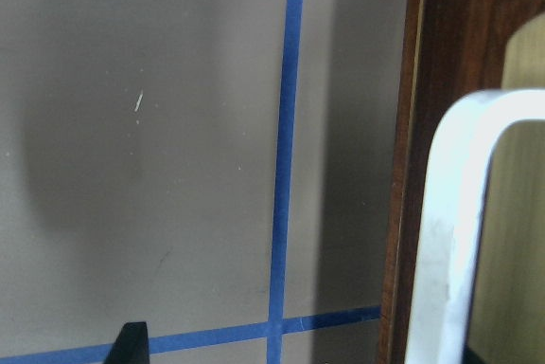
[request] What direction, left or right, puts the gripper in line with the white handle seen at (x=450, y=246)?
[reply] Pretty sure it's right.
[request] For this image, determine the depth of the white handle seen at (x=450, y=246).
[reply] About 13.2 cm from the camera.
